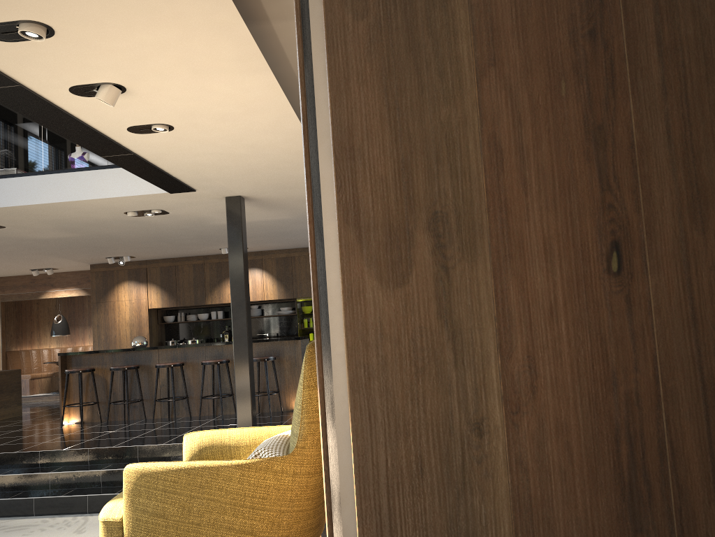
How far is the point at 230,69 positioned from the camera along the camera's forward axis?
3.65 meters

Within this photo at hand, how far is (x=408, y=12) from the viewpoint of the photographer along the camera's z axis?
4.21 ft

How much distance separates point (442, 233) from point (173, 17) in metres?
2.38

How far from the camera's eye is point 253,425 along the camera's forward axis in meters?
6.84

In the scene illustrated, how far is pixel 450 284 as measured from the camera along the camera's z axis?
1.24m

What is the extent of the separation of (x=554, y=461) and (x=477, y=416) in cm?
17

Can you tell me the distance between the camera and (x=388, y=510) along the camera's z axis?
1215 millimetres

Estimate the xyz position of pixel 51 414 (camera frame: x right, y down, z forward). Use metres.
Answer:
(-5.17, 2.32, 10.46)

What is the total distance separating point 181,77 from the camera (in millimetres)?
3712

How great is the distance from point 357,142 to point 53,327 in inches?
537

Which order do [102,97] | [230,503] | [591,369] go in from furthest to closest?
[102,97]
[230,503]
[591,369]

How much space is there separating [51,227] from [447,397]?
8.15 metres

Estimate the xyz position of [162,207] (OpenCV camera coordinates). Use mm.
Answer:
(-2319, -827, 7357)

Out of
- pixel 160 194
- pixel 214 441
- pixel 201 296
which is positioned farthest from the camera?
pixel 201 296

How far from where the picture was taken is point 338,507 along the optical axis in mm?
1443

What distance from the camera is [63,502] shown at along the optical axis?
621cm

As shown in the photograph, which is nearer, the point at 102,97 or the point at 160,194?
the point at 102,97

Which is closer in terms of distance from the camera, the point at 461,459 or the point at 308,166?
the point at 461,459

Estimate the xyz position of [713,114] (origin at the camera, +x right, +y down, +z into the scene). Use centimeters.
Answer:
(70, -32, 121)

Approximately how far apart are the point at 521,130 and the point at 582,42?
8.5 inches

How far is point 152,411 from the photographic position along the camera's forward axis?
8.96 metres

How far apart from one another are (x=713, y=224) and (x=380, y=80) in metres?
0.72

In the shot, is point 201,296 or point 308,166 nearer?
point 308,166
